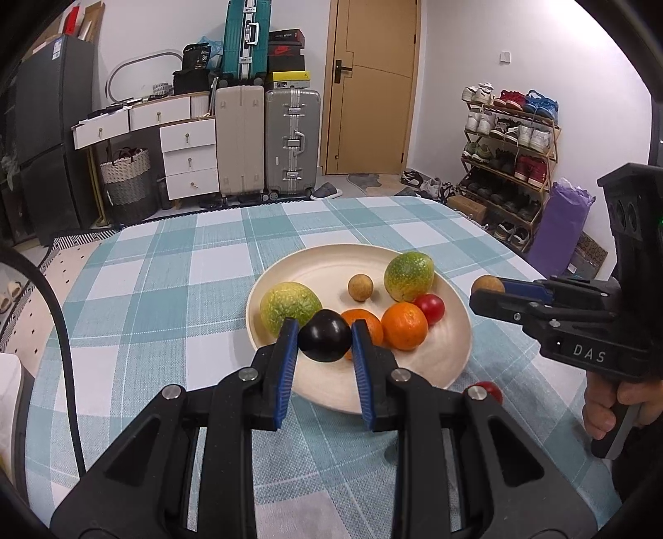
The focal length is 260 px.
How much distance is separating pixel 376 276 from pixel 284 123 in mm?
1586

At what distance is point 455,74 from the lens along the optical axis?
184.2 centimetres

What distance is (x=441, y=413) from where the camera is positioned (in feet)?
0.20

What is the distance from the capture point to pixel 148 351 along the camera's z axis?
0.704 ft

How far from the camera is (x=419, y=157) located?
2.67 m

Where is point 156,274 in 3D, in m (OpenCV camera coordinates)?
(-0.251, 0.022, 0.319)

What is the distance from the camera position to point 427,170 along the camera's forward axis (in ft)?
8.57

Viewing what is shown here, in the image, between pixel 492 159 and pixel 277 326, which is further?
pixel 492 159

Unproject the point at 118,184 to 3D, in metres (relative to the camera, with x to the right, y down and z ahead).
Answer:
(-1.540, -0.563, 1.378)

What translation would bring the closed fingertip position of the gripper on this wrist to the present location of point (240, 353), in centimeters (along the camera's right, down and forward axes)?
(-8.5, 5.9, 10.5)

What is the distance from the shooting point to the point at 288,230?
17.39 inches

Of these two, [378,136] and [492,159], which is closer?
[492,159]

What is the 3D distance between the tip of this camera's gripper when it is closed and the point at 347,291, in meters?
0.19

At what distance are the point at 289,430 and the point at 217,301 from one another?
0.586 feet

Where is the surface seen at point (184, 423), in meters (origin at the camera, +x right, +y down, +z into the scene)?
(-0.043, 0.050, 0.057)

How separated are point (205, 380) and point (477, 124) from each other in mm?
2281

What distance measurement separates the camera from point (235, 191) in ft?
5.75

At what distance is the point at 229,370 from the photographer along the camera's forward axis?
21.7cm

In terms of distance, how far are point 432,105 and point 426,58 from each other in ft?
2.15

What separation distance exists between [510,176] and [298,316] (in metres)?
2.01

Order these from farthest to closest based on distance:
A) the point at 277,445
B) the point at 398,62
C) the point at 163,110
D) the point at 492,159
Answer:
the point at 398,62 → the point at 492,159 → the point at 163,110 → the point at 277,445

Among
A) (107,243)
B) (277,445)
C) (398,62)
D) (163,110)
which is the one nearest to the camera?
(277,445)

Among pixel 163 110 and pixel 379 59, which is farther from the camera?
pixel 379 59

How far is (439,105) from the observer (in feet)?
7.11

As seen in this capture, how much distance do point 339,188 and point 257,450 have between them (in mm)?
2250

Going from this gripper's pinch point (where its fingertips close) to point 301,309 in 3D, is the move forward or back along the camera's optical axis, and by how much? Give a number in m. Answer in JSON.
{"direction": "forward", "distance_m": 0.088}

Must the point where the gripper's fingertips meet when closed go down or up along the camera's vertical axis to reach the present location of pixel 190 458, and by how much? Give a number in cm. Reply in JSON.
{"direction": "down", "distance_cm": 2.2}
